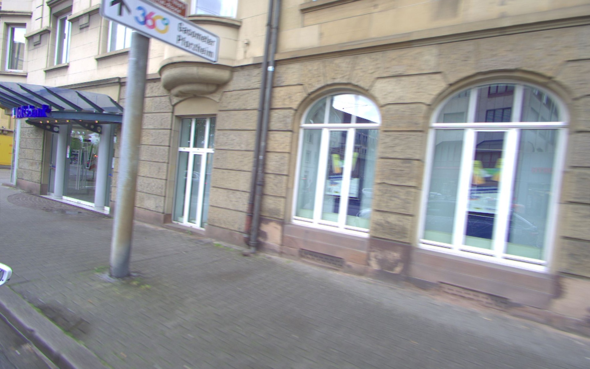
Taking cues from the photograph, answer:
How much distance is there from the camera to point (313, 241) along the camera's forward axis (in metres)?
5.11

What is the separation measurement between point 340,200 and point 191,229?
11.5 ft

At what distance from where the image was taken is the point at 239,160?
5.98m

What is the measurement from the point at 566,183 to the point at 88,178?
14.6m

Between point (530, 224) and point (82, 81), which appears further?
point (82, 81)

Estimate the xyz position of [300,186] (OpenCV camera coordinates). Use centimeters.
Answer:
(7, -11, 563)

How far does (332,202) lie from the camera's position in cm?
562

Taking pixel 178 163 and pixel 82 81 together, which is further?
pixel 82 81

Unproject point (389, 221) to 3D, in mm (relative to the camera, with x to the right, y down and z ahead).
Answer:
(1365, 403, 4433)

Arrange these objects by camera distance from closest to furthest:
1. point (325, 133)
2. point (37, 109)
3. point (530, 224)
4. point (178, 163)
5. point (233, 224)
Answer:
point (530, 224)
point (325, 133)
point (233, 224)
point (178, 163)
point (37, 109)

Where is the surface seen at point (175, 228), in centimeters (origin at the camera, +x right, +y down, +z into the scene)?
(-278, 80, 695)

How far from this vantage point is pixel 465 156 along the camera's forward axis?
4.11 meters

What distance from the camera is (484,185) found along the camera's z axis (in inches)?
171

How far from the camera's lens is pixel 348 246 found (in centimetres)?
479

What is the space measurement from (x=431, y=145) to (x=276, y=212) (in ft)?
9.08

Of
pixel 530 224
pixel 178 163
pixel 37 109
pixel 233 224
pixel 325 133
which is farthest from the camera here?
pixel 37 109

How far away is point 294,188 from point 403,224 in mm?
2018

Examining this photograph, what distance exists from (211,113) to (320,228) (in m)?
3.42

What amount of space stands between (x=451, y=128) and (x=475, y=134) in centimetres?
30

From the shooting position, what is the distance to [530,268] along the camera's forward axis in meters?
3.77

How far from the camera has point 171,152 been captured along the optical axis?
23.6 feet

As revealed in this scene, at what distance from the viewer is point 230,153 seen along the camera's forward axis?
20.1 ft
